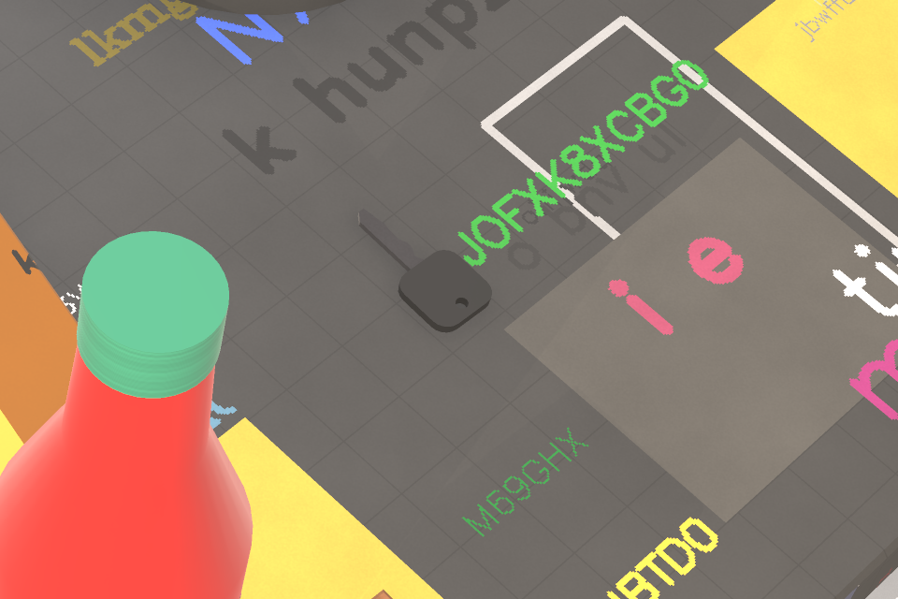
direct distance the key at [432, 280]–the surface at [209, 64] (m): 0.104
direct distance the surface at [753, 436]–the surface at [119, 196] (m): 0.203
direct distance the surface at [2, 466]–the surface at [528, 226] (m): 0.213
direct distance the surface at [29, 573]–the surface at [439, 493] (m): 0.220
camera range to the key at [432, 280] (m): 0.915
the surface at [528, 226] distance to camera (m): 0.937
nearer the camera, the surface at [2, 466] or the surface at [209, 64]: surface at [2, 466]
